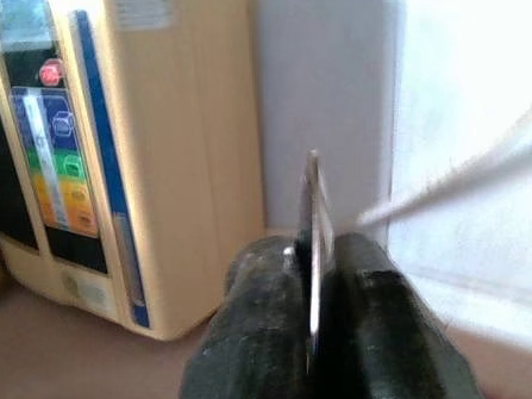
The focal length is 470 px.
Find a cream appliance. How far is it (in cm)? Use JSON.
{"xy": [116, 45], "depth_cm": 26.6}
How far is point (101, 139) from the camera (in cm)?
29.4
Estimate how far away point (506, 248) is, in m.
0.340
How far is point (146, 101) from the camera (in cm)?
28.6
